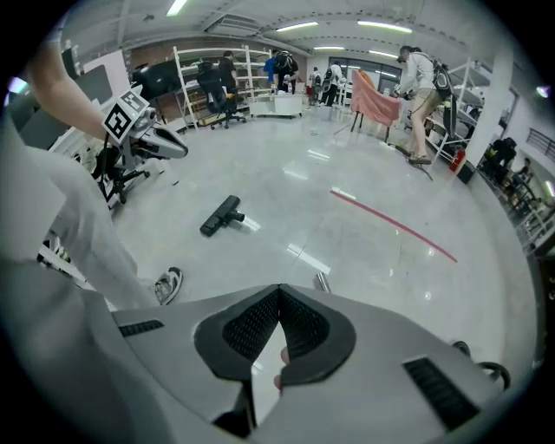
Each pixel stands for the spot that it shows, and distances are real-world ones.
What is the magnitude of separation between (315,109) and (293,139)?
9.168 feet

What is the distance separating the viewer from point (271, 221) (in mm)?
600

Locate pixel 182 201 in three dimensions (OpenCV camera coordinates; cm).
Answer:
(-63.7, -12.5, 73.2)

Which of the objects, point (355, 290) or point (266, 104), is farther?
point (266, 104)

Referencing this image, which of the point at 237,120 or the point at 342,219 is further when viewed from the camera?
the point at 237,120

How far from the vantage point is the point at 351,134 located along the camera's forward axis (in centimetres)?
144.6

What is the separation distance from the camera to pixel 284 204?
26.29 inches

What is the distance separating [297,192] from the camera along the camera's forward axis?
71.9 centimetres

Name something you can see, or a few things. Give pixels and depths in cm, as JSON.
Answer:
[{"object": "nozzle", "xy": [221, 216], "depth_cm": 57.5}]

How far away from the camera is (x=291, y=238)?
541mm

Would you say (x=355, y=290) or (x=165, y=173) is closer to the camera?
(x=355, y=290)

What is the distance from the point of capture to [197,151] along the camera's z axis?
129.2cm

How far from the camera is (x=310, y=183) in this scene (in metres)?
0.769

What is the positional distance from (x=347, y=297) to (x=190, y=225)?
770mm

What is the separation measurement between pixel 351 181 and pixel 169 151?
2.975 feet

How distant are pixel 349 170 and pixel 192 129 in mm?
3508

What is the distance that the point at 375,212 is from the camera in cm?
61.0

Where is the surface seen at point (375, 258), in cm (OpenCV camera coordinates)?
(39.0, 15.7, 46.1)
